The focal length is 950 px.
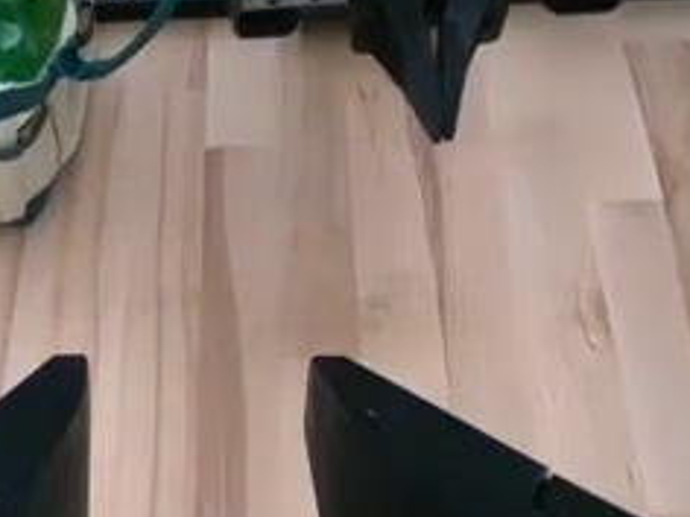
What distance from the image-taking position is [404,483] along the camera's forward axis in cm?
8.1

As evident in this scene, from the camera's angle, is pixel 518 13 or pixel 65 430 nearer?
pixel 65 430

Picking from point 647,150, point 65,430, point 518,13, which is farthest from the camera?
point 518,13

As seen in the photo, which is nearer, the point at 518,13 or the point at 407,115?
the point at 407,115

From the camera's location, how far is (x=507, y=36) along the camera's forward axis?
27.07 inches

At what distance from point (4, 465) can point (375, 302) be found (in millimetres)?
507

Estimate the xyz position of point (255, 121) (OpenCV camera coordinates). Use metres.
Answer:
(-0.061, -0.092, 0.639)

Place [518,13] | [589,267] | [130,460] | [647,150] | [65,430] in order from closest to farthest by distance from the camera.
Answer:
[65,430] → [130,460] → [589,267] → [647,150] → [518,13]

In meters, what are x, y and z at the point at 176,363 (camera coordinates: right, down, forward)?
(-0.099, 0.062, 0.548)

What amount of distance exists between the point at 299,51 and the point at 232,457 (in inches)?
11.69

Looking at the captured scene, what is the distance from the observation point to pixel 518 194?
623 millimetres

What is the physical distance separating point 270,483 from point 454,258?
17.8cm

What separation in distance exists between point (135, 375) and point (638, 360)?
27.9 cm

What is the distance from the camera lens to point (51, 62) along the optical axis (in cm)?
47.7

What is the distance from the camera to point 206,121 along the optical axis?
63.7 cm

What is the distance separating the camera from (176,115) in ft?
2.095

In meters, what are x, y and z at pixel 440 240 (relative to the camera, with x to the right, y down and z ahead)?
(0.053, -0.011, 0.602)

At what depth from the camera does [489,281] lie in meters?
0.591

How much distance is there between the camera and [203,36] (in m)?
0.675

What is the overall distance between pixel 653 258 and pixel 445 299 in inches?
4.83

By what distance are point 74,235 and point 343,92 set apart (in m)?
0.207

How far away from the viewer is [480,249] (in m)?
0.601

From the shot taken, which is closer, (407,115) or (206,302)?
(206,302)
